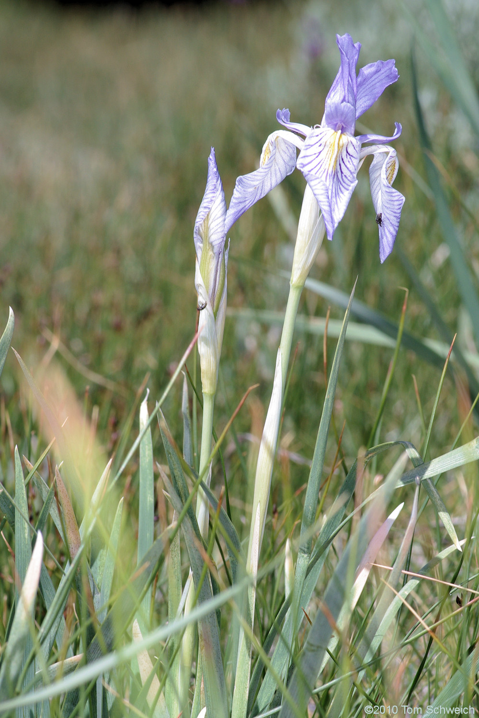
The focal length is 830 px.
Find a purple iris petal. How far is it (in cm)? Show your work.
Position in the image: (330, 172)
Endpoints: (326, 127), (332, 238)
Size in pixels = √((332 - 326)² + (238 - 127)²) = 111 px
True size ≈ 4.8 cm
Depth = focal length × true size / size in pixels = 830 × 4.8 / 111 = 35.9 cm
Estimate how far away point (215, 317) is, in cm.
39.9
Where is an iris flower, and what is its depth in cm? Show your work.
Position in the image: (215, 266)
Endpoints: (204, 391), (212, 148)
Size in pixels = √((212 - 204)² + (391 - 148)²) = 243 px
True size ≈ 11.5 cm
Depth = focal length × true size / size in pixels = 830 × 11.5 / 243 = 39.3 cm
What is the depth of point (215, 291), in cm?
39.4
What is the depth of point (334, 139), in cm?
36.3
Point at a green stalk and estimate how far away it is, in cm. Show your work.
Position in the image: (205, 461)
Endpoints: (202, 535), (209, 395)
Size in pixels = √((209 - 202)² + (535 - 395)²) = 140 px
True size ≈ 6.6 cm
Depth = focal length × true size / size in pixels = 830 × 6.6 / 140 = 39.1 cm
